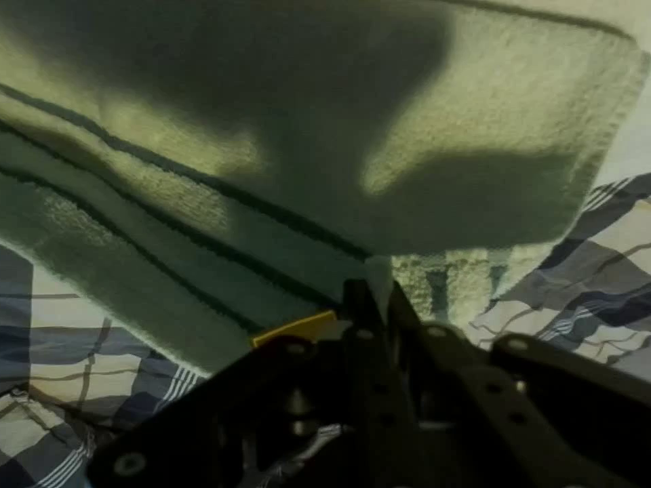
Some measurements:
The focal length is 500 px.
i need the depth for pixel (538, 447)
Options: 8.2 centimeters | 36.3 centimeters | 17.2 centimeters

8.2 centimeters

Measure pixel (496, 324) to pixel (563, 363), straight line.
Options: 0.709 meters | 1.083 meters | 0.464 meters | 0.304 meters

0.709 meters

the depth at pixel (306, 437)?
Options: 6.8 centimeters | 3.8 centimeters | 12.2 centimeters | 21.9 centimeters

12.2 centimeters

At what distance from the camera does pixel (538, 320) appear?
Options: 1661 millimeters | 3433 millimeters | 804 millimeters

804 millimeters

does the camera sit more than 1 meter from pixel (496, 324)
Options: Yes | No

No

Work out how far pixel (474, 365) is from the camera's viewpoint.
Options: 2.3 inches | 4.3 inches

4.3 inches

